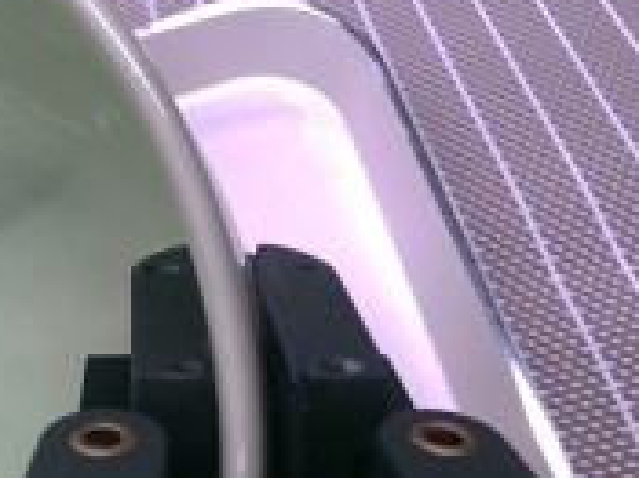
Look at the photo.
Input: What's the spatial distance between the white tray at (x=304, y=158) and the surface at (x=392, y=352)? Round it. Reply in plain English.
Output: distance from the white tray at (x=304, y=158) to the surface at (x=392, y=352) is roughly 0.05 metres
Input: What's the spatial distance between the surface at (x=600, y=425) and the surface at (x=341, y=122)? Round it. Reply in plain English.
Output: distance from the surface at (x=600, y=425) to the surface at (x=341, y=122) is roughly 0.08 metres
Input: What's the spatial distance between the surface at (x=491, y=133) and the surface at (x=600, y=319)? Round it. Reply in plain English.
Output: distance from the surface at (x=491, y=133) to the surface at (x=600, y=319) is roughly 0.05 metres
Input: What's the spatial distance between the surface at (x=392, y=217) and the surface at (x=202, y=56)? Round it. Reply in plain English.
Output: distance from the surface at (x=392, y=217) to the surface at (x=202, y=56) is roughly 0.06 metres
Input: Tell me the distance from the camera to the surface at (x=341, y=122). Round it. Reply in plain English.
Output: The surface at (x=341, y=122) sits 0.19 metres from the camera.
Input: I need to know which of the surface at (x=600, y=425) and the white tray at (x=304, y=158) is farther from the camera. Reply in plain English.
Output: As for the surface at (x=600, y=425) and the white tray at (x=304, y=158), the farther away is the white tray at (x=304, y=158).
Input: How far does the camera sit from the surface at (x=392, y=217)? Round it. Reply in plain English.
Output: In camera coordinates, the surface at (x=392, y=217) has a depth of 0.17 metres.
